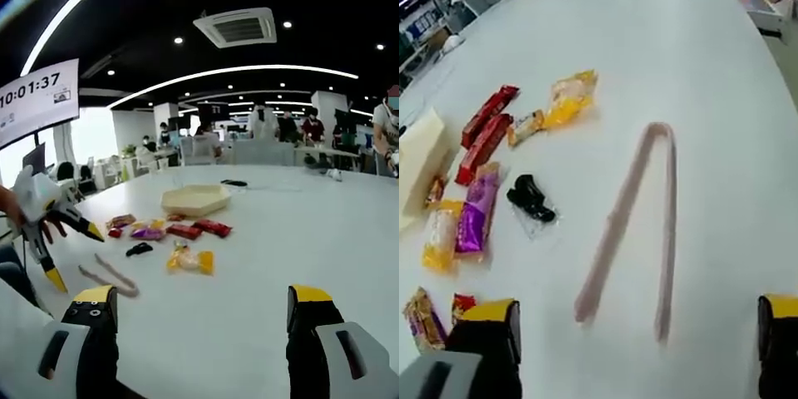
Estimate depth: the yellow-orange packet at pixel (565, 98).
approx. 20.6 centimetres

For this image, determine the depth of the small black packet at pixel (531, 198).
approx. 17.7 centimetres

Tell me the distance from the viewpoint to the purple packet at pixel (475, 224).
approx. 17.7 centimetres

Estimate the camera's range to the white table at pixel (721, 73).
approx. 18.9 centimetres

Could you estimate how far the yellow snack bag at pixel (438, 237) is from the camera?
approx. 18.0 centimetres

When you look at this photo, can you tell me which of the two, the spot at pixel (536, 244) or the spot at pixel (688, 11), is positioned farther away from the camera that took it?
the spot at pixel (688, 11)

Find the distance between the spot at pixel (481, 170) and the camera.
approx. 20.5 centimetres

